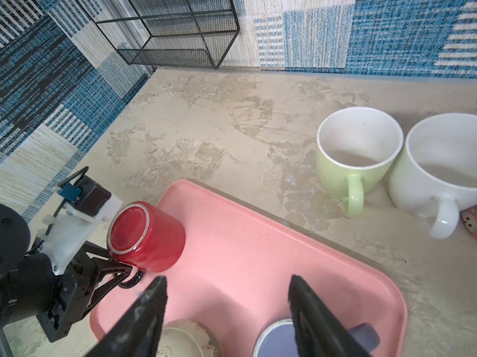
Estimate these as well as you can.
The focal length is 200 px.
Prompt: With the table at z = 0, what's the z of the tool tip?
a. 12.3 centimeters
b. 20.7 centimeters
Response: b

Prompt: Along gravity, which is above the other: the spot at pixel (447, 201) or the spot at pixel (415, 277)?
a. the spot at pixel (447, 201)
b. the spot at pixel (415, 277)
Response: a

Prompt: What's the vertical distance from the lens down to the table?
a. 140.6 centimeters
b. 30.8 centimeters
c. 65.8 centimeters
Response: b

